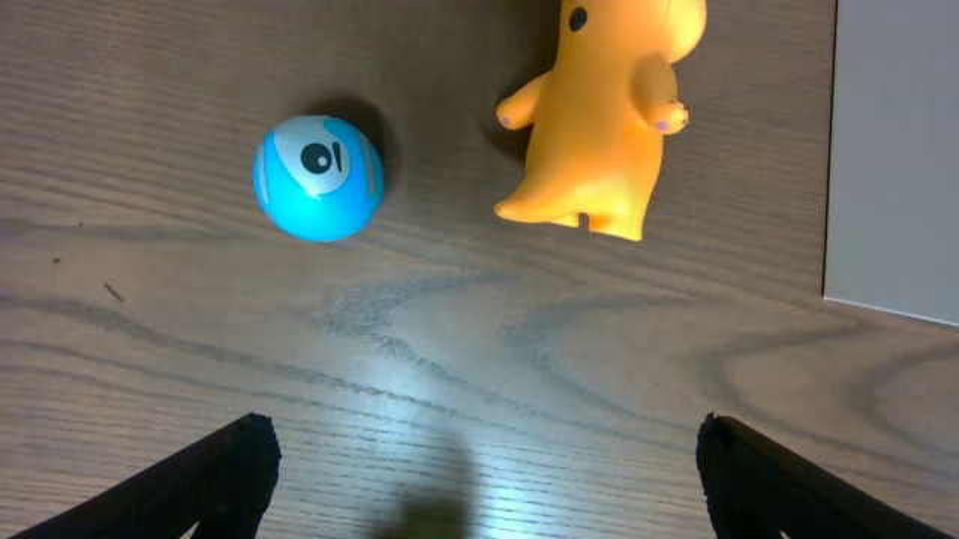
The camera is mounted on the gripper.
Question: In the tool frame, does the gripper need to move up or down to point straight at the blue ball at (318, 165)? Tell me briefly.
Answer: The gripper should go up.

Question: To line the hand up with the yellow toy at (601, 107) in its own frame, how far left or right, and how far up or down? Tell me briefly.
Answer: It's 0.051 m right and 0.044 m up.

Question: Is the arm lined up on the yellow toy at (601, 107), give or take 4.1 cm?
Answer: no

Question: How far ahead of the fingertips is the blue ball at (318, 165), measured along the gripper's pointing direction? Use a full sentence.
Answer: Depth-wise, along the approach, the blue ball at (318, 165) lies in front of the fingers by 0.132 m.

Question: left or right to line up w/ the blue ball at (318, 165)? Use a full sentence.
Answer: The blue ball at (318, 165) is positioned to the gripper's left.

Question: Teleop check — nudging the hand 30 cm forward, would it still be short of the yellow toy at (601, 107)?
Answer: no

